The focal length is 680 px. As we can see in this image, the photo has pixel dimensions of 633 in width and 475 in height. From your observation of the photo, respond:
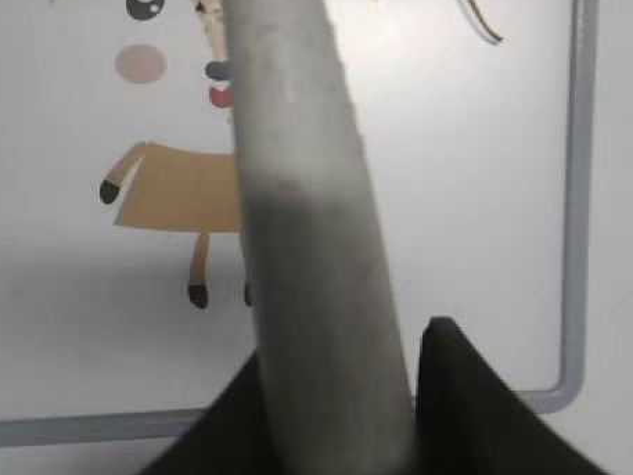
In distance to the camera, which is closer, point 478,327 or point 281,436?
point 281,436

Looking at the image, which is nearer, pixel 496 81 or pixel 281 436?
pixel 281 436

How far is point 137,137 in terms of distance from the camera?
197 mm

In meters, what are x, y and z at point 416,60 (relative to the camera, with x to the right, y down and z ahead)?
(0.029, -0.051, 0.194)

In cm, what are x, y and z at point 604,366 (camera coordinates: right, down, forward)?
(9.2, 4.1, 21.3)

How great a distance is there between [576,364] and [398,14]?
0.120 m

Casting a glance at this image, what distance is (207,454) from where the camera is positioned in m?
0.079

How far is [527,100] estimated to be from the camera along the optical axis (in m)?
0.196

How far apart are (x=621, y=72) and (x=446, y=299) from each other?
0.086 m

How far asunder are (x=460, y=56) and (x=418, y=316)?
7.8 centimetres

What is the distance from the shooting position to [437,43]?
7.61 inches

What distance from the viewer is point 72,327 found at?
20.5cm

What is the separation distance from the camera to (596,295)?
0.209 metres

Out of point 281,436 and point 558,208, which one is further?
point 558,208

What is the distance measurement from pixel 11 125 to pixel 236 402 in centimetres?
13.9

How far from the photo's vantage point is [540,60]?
0.194 meters

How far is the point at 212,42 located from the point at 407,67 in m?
0.055

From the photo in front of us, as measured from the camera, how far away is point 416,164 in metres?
0.198

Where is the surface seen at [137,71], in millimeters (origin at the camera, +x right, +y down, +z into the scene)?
(-49, -46, 194)

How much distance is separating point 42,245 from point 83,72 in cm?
5.0

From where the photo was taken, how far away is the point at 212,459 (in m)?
0.078
